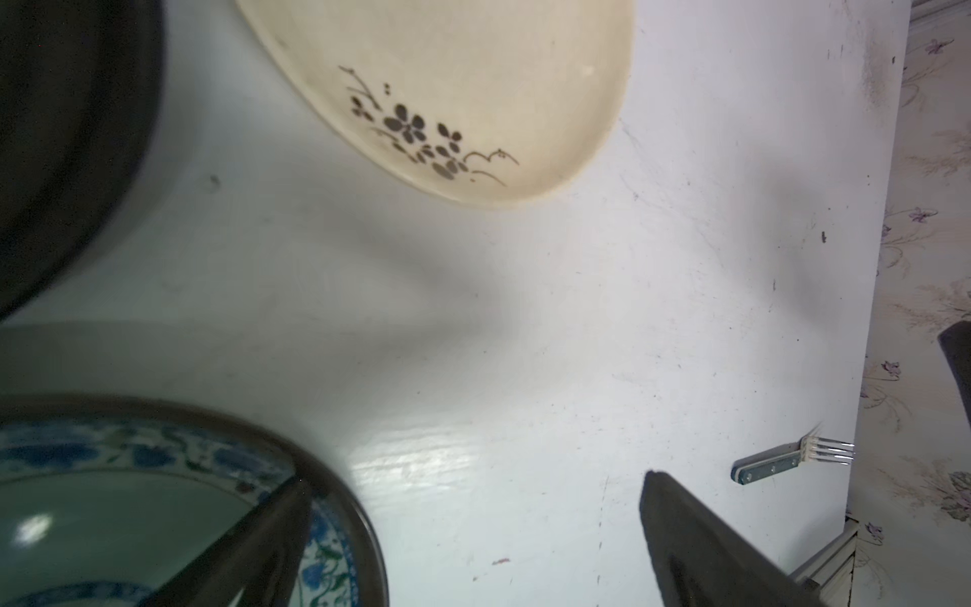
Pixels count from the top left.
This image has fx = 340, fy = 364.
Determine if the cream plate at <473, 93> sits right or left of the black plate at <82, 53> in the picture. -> Right
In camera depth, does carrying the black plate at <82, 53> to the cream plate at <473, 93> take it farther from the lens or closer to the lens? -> Farther
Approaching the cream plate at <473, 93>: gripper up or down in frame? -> Up
